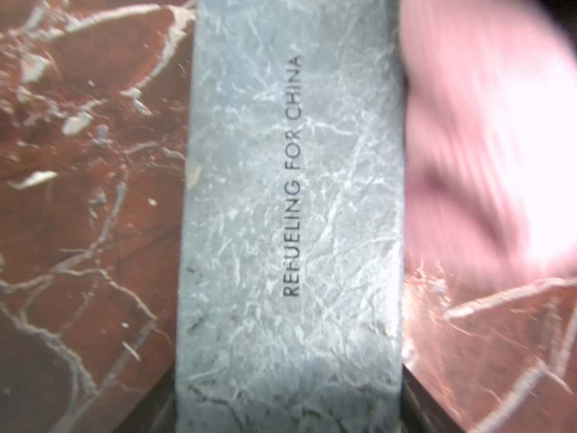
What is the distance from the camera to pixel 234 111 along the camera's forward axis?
75mm

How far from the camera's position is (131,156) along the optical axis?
0.364ft

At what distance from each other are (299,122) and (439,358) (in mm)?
128

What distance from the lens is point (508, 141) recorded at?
0.177ft

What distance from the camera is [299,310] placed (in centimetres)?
6.8

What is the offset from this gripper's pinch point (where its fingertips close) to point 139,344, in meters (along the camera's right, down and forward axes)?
(-0.061, 0.000, 0.005)

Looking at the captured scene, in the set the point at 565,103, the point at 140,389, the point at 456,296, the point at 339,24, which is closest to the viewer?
the point at 565,103

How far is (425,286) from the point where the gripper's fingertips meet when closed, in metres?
0.081

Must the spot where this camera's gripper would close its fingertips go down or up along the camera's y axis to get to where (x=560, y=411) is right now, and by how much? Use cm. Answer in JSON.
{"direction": "down", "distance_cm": 4.7}

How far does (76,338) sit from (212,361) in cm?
7.3

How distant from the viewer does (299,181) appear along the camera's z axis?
7.3 cm

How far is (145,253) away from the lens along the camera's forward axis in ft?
0.348

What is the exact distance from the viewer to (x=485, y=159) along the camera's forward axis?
56mm

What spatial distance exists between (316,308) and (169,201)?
82 mm

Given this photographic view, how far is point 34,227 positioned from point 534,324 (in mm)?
251

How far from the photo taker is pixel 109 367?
98 millimetres

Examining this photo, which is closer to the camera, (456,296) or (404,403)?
(404,403)

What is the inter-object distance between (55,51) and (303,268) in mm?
149

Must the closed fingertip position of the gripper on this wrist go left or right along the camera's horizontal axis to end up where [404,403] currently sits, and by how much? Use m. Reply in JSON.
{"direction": "right", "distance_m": 0.033}

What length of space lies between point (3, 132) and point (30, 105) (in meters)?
0.015

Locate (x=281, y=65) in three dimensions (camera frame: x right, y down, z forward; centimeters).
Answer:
(-0.2, -4.4, 7.6)

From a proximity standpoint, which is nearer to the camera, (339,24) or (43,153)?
(339,24)

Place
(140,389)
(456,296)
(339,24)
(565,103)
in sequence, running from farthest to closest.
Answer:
(456,296), (140,389), (339,24), (565,103)

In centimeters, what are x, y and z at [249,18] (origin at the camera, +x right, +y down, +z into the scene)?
(-1.3, -5.9, 7.7)

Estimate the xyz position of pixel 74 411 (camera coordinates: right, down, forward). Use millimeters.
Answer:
(-84, 72, 94)

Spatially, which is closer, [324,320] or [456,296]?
[324,320]

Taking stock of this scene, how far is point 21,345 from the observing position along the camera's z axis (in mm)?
94
